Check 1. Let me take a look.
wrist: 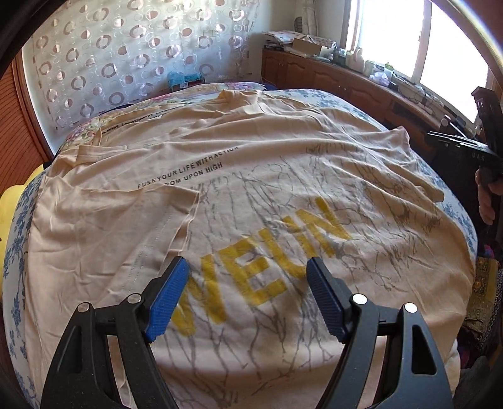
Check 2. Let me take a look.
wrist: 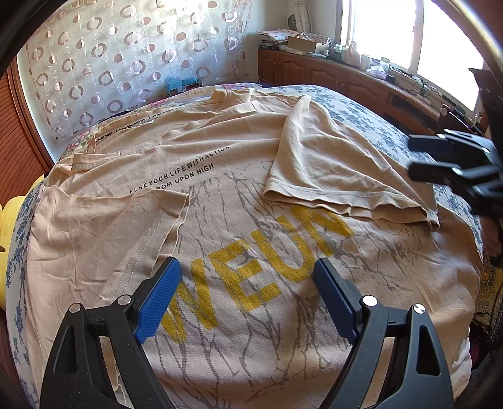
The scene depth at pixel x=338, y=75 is 105 centimetres.
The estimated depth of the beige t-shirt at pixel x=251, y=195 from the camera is 16 centimetres.
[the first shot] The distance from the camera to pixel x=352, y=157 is 21 centimetres.
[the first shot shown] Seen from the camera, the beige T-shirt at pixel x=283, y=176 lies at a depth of 18 centimetres.
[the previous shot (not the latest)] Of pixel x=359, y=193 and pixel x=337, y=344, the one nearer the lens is pixel x=337, y=344.
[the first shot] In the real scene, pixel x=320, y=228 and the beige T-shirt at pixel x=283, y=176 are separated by 6 centimetres, point to point.
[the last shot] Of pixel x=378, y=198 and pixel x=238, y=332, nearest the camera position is pixel x=238, y=332.
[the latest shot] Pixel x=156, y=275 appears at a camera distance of 9 centimetres.
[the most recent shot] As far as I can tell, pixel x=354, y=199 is 16 centimetres from the camera.
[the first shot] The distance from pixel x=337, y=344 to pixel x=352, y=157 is 20 centimetres.
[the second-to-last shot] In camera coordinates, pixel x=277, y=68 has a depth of 154 centimetres.
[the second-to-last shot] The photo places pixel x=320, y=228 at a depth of 15 centimetres.
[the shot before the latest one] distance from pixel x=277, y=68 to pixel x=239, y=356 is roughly 212 centimetres
